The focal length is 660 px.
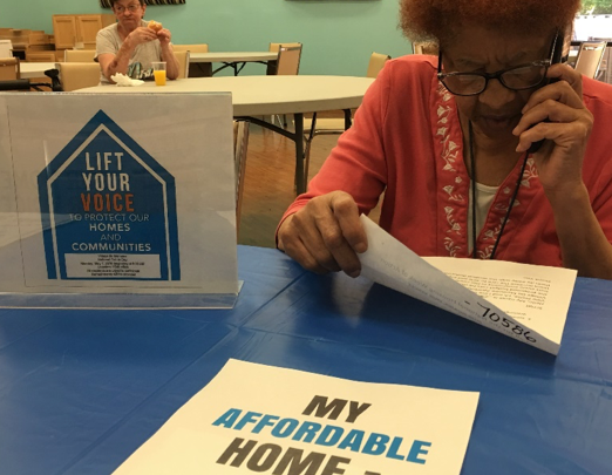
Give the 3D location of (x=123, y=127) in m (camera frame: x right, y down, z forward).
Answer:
(-0.22, -0.13, 0.81)

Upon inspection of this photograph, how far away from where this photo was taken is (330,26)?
772cm

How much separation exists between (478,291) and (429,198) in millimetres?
454

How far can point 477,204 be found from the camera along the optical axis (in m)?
1.20

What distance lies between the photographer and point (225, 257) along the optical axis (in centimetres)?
86

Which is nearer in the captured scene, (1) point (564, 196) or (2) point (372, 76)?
(1) point (564, 196)

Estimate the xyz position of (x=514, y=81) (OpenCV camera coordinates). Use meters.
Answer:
(0.32, -0.24, 1.01)

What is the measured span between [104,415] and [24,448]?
0.07 meters

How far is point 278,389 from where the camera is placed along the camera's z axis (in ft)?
2.06

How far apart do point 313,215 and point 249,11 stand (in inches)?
297

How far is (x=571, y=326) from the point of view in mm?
756

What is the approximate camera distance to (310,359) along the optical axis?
0.70 meters

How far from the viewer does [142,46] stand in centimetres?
402

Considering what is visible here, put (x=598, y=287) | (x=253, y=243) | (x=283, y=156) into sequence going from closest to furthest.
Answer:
1. (x=598, y=287)
2. (x=253, y=243)
3. (x=283, y=156)

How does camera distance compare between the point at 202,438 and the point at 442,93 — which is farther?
the point at 442,93

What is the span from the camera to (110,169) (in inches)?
32.7

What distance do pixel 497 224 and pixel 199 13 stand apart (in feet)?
24.8

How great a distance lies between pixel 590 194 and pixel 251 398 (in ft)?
2.52

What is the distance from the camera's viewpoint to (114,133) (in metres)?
0.82

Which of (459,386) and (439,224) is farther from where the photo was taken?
(439,224)

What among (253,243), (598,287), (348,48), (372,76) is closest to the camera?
(598,287)

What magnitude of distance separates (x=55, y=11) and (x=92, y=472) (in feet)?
30.3

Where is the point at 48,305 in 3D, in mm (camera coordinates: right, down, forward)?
(-325, 86, 851)
